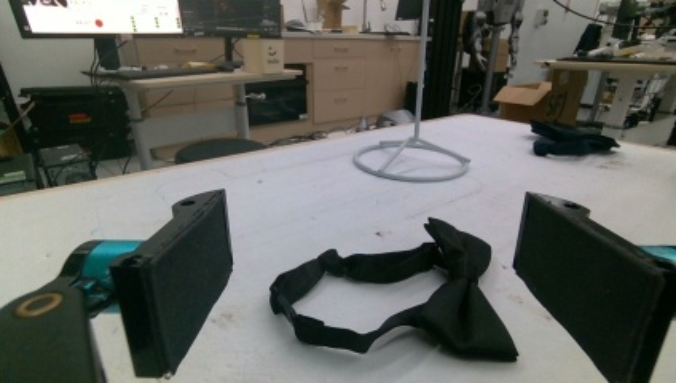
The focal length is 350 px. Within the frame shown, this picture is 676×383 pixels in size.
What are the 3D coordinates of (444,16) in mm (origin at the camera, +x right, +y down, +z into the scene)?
(638, -1056, 2080)

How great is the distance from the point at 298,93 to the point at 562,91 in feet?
5.990

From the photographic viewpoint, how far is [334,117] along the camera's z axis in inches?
119.62

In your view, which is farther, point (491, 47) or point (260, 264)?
point (491, 47)

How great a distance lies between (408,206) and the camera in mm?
311

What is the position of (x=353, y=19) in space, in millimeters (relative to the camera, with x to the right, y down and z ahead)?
(131, -1535, 3086)

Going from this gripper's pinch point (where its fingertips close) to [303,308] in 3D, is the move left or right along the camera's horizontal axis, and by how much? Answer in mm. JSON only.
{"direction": "left", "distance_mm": 29}

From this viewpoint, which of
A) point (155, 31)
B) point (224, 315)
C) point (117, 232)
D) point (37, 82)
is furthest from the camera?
point (37, 82)

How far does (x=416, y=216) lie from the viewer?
11.56 inches

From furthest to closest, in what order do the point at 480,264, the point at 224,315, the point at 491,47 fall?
the point at 491,47
the point at 480,264
the point at 224,315

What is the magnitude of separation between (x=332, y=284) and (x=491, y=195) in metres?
0.203

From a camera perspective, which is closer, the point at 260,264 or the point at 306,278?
the point at 306,278

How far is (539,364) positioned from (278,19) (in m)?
2.111

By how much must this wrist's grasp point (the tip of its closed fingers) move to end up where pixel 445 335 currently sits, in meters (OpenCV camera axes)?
(0.040, 0.059, 0.046)

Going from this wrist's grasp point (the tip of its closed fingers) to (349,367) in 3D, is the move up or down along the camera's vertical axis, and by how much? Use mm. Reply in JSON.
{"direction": "down", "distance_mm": 73}

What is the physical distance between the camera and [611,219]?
0.291 metres

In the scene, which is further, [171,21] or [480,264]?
[171,21]

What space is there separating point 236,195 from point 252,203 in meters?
0.025

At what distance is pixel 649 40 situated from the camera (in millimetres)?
1742

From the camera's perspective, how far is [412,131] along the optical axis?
1.871 ft

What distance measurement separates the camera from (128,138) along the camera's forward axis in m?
2.343

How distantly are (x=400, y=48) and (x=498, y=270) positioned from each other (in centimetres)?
332.4

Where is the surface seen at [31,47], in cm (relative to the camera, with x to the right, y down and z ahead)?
(-198.8, -93.4, 222.6)

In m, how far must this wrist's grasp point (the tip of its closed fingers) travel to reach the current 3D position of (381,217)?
0.180

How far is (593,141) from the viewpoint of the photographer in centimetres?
47.2

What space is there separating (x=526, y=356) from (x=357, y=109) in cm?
310.9

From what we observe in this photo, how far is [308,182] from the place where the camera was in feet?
1.188
